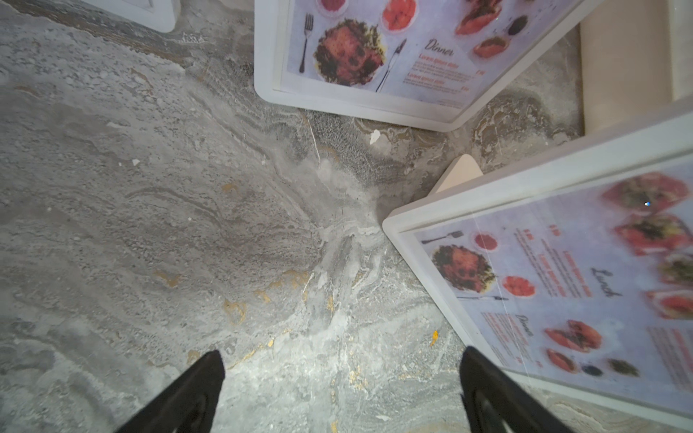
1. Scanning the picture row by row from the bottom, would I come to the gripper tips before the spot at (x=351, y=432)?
No.
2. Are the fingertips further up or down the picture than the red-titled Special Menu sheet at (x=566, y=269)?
In the picture, the fingertips appear further down.
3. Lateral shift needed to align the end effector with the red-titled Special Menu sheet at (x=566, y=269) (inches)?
Maybe 4.4 in right.
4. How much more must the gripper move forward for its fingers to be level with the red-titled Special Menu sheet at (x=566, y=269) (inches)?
Close to 1.4 in.
